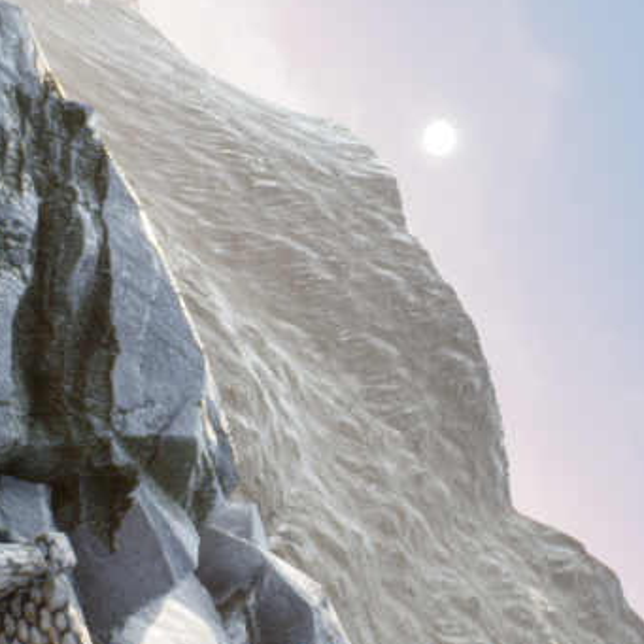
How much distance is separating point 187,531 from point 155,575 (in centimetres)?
221

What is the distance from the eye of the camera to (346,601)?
40.4m

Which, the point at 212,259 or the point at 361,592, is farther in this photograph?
the point at 212,259

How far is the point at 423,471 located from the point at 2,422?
7129 cm

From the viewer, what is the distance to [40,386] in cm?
1372

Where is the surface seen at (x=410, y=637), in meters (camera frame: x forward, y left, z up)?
(48.38, -7.37, -25.57)

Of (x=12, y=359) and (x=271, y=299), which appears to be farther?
(x=271, y=299)

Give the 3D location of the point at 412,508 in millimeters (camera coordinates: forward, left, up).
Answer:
(68486, -10641, -21434)

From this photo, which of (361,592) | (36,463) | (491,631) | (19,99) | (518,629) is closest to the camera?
(36,463)

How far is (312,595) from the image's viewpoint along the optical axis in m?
19.9

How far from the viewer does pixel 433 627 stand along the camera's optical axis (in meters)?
53.7

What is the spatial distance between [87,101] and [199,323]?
172ft

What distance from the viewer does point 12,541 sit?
1201 centimetres

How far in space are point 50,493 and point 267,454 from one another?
87.6 ft

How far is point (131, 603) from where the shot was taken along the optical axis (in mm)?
13415

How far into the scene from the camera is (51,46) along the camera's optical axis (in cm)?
8263

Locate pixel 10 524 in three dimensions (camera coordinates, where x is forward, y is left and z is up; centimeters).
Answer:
(1214, 585, -385)

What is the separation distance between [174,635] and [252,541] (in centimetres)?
722

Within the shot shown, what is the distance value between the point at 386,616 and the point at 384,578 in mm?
4542

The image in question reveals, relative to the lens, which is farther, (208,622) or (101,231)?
(208,622)

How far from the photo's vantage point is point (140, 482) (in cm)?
1383

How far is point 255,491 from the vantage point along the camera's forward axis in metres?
35.4

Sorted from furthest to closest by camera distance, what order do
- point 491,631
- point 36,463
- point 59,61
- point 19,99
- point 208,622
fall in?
point 59,61 > point 491,631 > point 208,622 > point 19,99 > point 36,463
